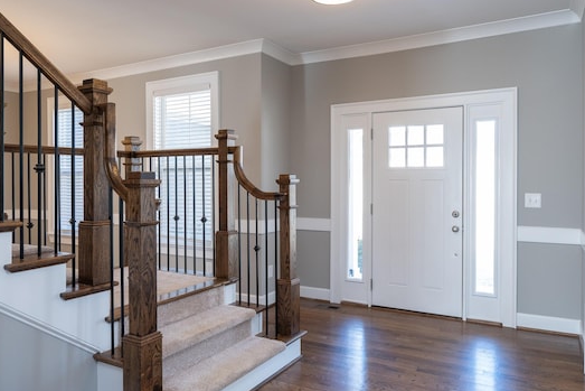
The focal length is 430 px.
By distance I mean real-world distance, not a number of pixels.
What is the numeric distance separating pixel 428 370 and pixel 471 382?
288 millimetres

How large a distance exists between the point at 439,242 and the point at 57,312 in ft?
10.4

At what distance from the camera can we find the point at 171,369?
253 centimetres

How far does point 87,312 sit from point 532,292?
3461 mm

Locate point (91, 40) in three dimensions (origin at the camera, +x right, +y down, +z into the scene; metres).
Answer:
(-2.01, -1.54, 4.36)

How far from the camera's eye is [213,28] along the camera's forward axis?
3.97 metres

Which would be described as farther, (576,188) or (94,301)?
(576,188)

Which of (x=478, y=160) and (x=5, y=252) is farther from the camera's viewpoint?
(x=478, y=160)

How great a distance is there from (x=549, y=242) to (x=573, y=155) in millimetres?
762

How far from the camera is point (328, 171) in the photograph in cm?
463

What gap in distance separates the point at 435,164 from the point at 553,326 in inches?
67.2

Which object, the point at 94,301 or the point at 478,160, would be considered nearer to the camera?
the point at 94,301

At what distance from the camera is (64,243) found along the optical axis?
18.3ft

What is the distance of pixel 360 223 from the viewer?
451cm

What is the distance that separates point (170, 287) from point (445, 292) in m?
2.52

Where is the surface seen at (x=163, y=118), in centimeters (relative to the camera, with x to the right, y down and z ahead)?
(-150, -90, 509)

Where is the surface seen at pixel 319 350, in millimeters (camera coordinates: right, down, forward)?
(210, 1191, 3365)

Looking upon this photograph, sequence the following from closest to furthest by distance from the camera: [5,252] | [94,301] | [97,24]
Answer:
[5,252]
[94,301]
[97,24]

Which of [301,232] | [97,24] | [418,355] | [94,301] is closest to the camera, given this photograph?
[94,301]

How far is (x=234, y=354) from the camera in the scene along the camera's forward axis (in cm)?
284

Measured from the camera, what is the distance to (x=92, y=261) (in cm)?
245

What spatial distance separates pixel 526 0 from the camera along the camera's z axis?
3246 millimetres

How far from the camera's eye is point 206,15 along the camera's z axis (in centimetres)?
365
